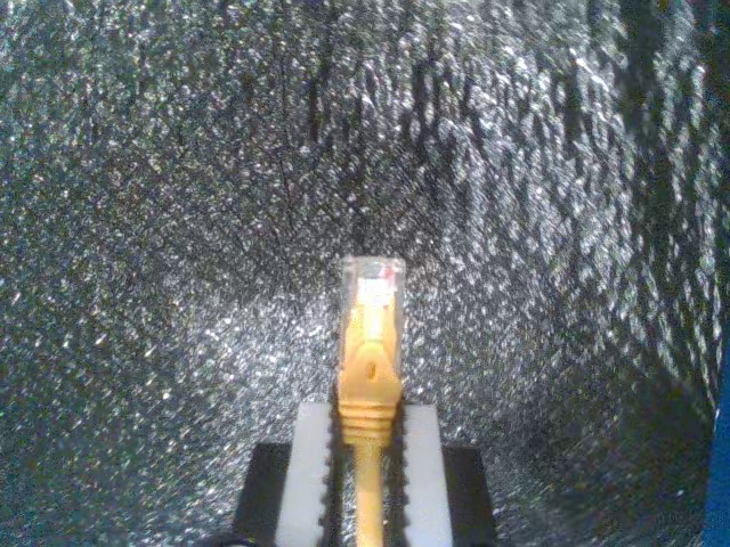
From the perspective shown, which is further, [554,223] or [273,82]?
[554,223]

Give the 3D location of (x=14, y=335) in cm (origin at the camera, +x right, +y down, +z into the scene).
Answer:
(-14.6, 2.6, 28.5)

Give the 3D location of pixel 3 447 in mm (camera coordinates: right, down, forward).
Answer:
(-155, 74, 293)

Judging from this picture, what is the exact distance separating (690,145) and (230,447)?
23.6 cm

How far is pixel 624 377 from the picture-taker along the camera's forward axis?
1.052 feet

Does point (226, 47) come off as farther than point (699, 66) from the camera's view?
No

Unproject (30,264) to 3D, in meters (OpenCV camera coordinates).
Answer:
(-0.137, -0.002, 0.279)

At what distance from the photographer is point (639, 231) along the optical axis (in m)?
0.30

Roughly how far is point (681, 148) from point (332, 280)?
0.16 meters

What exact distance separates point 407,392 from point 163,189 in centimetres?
13.6

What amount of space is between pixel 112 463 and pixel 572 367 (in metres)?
0.21

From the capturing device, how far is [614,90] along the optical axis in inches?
11.29

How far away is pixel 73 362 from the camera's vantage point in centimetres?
29.0

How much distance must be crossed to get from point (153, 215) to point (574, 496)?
0.23 metres

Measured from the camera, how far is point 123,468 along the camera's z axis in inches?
11.87

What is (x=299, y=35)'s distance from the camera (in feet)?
0.88

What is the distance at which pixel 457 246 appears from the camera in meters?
0.30

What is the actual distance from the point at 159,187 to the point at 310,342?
0.09m

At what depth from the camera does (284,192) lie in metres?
0.28

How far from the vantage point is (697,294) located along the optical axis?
31.6cm
